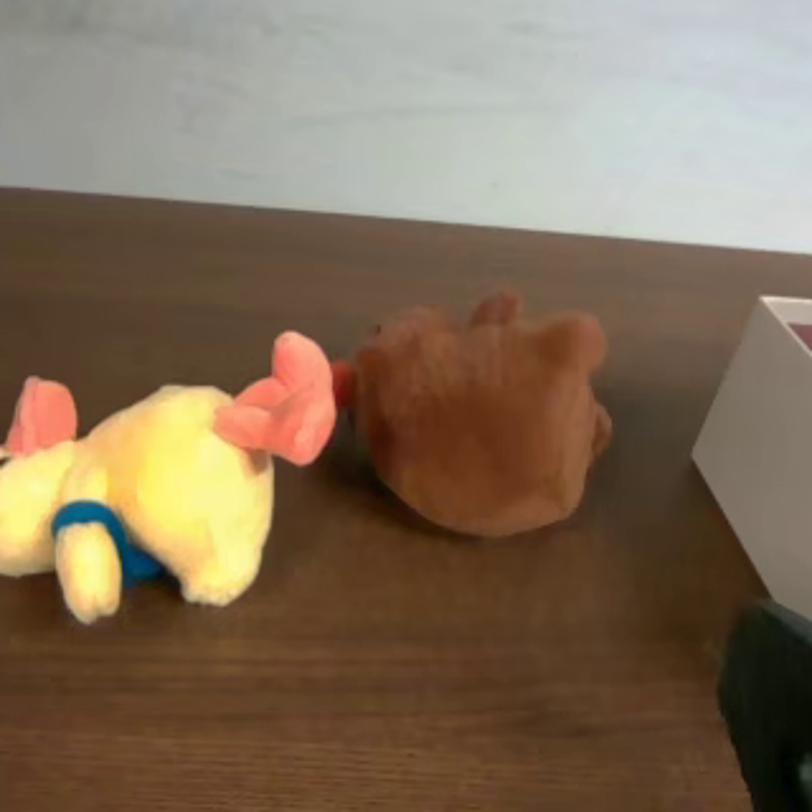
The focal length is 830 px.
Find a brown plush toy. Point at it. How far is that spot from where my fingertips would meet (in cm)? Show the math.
Where the fingertips would meet: at (331, 650), depth ≈ 9.5 cm
Brown plush toy: at (483, 422), depth ≈ 32.5 cm
Ahead = object depth - fingertip depth = 32.5 - 9.5 = 23.0 cm
Right of the fingertips ≈ 5.7 cm
Down from the fingertips ≈ -0.8 cm
Straight-line distance = √(ahead² + right² + down²) = √(23.0² + 5.7² + (-0.8)²) = 23.7 cm
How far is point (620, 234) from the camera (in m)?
0.65
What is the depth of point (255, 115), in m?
0.60
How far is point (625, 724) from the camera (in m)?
0.28
